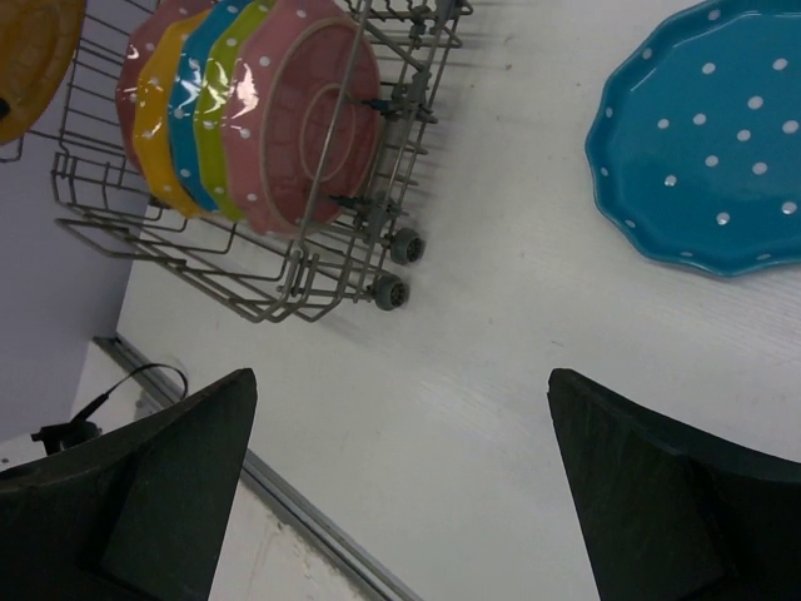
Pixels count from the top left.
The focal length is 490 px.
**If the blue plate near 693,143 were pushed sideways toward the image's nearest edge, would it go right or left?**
right

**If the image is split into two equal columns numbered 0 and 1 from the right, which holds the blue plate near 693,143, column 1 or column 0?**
column 0

